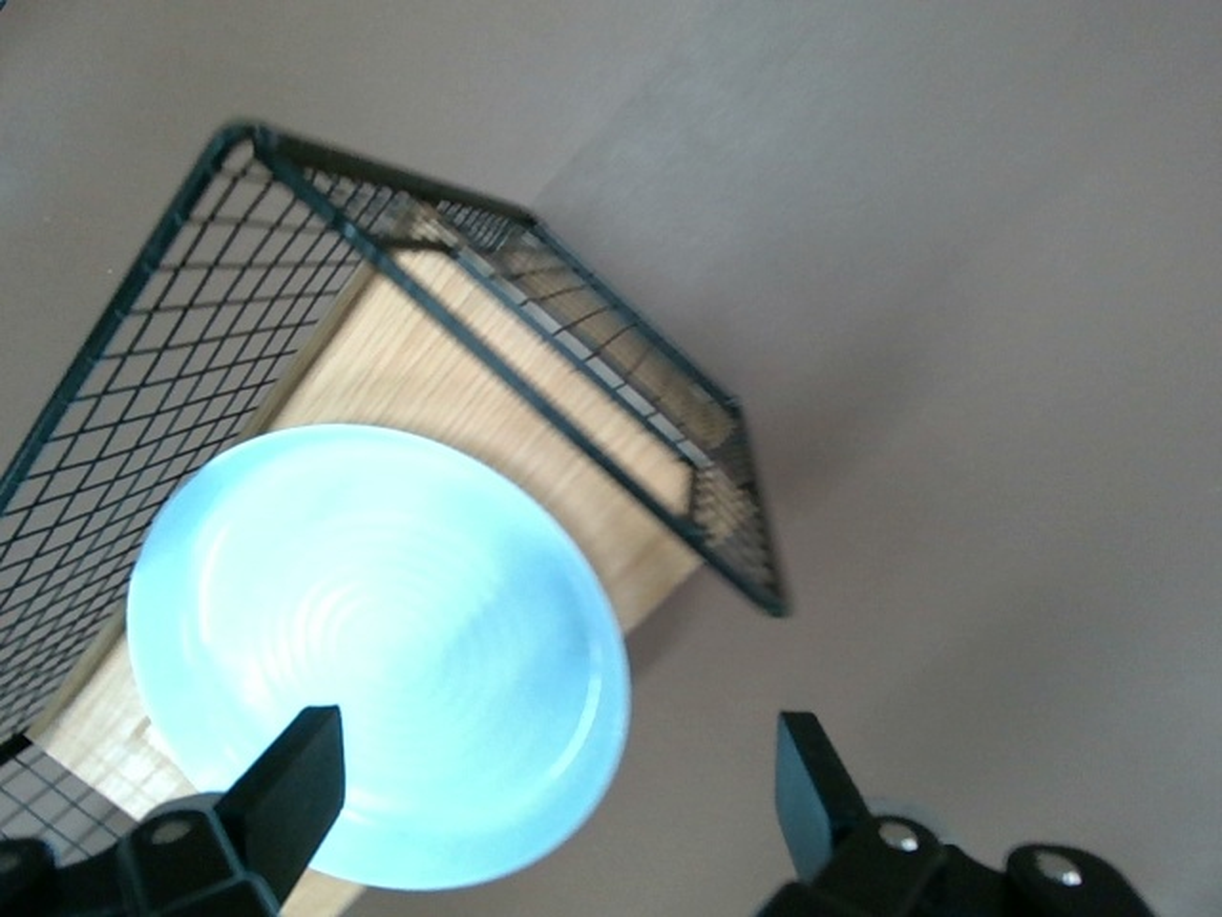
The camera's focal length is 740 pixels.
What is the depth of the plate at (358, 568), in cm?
25.2
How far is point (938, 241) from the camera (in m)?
0.369
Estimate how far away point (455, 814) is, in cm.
27.4
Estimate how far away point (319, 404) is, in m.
0.253
